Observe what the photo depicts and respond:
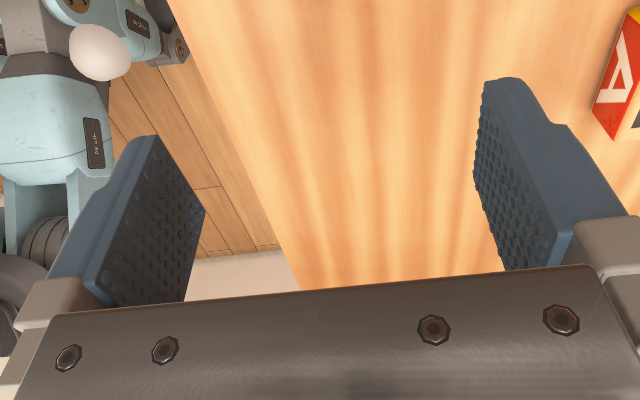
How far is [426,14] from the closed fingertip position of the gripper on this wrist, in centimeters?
17.3

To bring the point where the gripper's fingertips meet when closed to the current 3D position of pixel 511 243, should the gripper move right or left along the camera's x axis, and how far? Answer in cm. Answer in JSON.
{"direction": "right", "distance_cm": 4.7}

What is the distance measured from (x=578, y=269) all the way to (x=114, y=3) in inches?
37.09

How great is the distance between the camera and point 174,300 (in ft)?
0.393

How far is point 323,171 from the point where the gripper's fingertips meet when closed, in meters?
0.226

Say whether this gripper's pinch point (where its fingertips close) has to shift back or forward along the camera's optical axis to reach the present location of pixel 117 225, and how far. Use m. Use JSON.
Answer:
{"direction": "back", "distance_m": 0.031}

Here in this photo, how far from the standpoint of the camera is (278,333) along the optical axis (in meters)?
0.065

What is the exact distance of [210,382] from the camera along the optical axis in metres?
0.062

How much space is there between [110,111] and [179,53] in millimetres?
467

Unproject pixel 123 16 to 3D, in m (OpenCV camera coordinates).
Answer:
(-0.395, -0.369, 0.819)

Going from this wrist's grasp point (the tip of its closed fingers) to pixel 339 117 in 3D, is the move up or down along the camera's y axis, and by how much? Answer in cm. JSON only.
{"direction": "up", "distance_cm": 4.9}

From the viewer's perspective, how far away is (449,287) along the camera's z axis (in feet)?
0.212

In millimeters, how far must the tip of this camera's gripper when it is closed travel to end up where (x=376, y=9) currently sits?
164

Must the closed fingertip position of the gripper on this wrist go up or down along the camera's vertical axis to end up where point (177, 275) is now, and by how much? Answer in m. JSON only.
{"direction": "down", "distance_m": 0.037}

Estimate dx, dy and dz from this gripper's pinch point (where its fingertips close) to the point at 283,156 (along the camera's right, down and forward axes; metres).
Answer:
(-0.032, -0.023, 0.213)

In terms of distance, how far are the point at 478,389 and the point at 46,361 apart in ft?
0.230

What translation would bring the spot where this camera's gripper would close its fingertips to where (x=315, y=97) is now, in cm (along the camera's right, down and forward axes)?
(-0.4, -6.1, 16.9)

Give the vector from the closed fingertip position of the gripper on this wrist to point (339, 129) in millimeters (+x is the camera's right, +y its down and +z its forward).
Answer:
(14, -42, 191)

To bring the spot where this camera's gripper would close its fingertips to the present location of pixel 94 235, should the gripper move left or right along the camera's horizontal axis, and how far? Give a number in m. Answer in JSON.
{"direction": "left", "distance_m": 0.055}

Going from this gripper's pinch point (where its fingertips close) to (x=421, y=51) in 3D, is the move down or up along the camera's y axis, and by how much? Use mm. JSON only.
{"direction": "up", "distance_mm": 85}
